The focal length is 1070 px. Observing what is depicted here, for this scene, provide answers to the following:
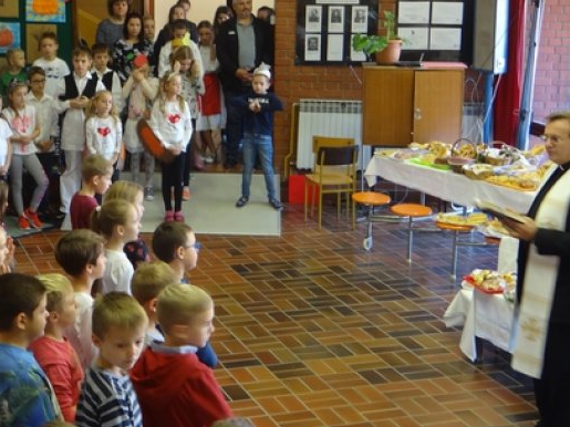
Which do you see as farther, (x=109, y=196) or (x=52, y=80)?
(x=52, y=80)

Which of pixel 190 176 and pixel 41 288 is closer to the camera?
pixel 41 288

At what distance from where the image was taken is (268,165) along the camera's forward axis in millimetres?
10489

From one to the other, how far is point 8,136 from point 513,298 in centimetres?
484

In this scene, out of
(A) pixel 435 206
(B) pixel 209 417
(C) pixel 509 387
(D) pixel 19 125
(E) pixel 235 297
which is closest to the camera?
(B) pixel 209 417

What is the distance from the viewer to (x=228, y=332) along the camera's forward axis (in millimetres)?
7317

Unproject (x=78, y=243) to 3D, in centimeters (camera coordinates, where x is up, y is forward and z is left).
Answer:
(-13, 447, 87)

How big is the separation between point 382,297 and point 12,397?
4945 millimetres

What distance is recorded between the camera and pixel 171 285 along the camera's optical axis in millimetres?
3802

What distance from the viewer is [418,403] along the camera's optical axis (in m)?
6.29

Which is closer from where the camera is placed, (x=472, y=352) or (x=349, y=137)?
(x=472, y=352)

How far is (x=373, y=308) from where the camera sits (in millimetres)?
7938

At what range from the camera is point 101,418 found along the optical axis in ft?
11.3

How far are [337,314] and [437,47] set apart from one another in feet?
16.3

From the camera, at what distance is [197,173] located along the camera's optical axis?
36.7ft

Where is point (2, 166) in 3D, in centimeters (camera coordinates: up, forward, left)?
(41, 921, 246)

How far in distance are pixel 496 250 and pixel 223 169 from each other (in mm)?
3177

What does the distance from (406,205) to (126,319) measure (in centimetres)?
590

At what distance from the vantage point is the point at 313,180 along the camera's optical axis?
33.6 feet

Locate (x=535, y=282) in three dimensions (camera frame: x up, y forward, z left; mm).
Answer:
(-352, 5554, -1273)

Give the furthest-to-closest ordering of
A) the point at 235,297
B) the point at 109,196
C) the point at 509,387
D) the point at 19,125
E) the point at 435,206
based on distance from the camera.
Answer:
the point at 435,206 → the point at 19,125 → the point at 235,297 → the point at 509,387 → the point at 109,196

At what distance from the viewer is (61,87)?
990cm

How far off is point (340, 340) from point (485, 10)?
5219 mm
